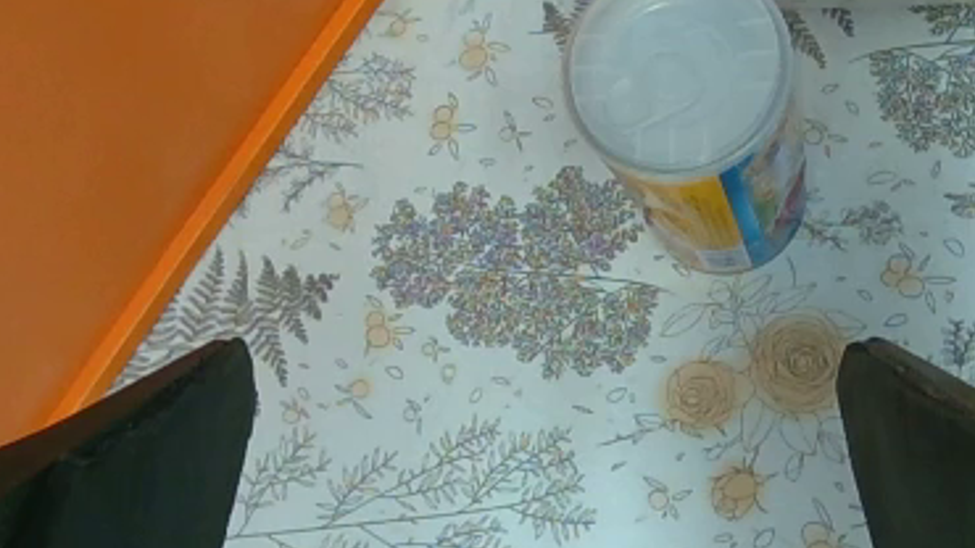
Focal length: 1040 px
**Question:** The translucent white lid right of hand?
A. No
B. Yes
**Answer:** B

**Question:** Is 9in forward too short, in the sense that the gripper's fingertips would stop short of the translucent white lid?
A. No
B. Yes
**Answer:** A

